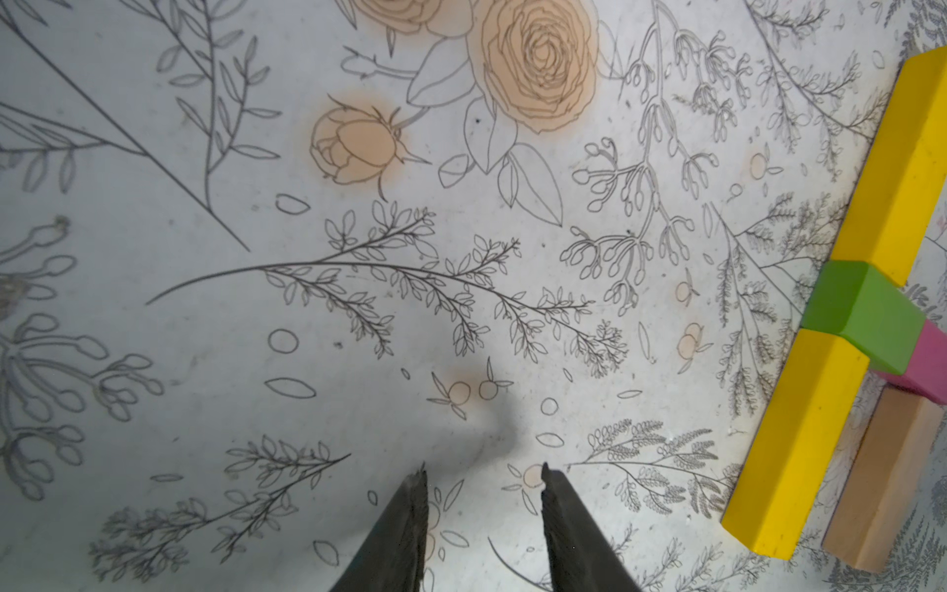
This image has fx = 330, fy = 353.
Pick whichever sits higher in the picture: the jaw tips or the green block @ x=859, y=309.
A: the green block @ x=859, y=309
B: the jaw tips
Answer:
A: the green block @ x=859, y=309
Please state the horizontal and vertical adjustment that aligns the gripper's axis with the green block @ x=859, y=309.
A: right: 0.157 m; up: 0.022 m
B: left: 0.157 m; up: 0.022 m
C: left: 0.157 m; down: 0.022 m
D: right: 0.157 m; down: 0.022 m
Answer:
A: right: 0.157 m; up: 0.022 m
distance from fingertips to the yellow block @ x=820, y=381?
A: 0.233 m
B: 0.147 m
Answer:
B: 0.147 m
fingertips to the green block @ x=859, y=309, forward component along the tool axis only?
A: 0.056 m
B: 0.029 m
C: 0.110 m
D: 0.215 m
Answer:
A: 0.056 m
